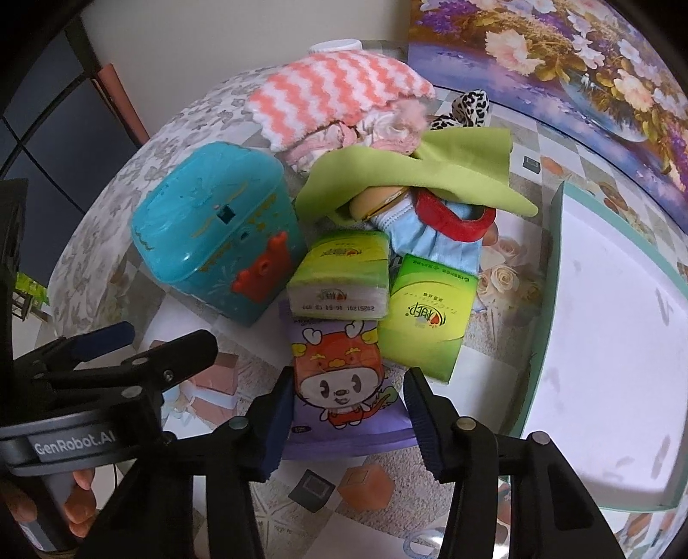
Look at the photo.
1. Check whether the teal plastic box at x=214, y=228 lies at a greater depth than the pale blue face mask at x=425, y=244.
no
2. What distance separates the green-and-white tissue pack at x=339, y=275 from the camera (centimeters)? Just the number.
11.8
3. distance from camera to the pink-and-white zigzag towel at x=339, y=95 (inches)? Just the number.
5.2
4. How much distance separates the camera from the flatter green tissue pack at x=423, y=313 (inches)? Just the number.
5.3
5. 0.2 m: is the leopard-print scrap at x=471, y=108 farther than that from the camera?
no
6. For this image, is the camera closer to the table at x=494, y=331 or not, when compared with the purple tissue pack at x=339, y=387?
no
